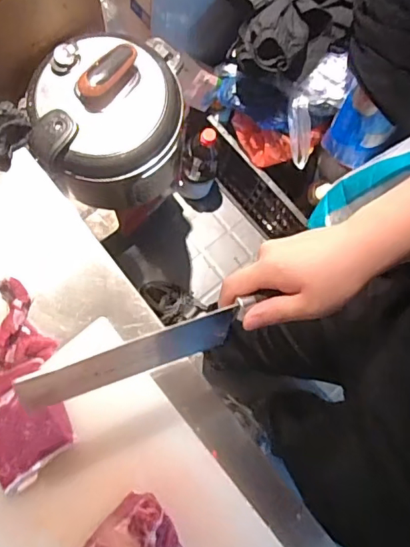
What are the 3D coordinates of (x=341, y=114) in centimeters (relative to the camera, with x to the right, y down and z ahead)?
(26.5, -31.8, 101.0)

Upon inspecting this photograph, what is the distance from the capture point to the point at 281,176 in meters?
1.163

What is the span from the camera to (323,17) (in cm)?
94.1

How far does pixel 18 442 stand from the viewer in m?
0.517

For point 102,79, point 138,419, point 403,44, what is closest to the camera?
point 138,419

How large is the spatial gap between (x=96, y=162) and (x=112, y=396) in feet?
1.257

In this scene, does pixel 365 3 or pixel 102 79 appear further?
pixel 365 3

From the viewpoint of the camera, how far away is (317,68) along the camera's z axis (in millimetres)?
984

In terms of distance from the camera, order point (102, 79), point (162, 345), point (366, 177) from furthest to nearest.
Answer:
1. point (366, 177)
2. point (102, 79)
3. point (162, 345)

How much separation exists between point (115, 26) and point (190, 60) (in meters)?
0.219

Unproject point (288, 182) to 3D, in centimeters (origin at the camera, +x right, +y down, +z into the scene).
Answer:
(18.6, -21.3, 116.9)

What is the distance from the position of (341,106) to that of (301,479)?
690 mm

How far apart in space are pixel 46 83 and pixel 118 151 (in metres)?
0.166

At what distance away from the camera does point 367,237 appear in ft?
1.436

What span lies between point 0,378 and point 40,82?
1.605 feet

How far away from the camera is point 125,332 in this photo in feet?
1.947

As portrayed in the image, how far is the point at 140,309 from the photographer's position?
59.9 centimetres

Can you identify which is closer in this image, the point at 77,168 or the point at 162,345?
the point at 162,345

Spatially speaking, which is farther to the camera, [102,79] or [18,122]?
[102,79]

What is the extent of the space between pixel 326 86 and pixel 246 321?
28.15 inches

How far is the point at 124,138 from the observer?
785 millimetres

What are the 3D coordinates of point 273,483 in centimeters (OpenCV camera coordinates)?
(7.0, 22.5, 58.5)

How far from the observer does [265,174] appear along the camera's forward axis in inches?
46.29
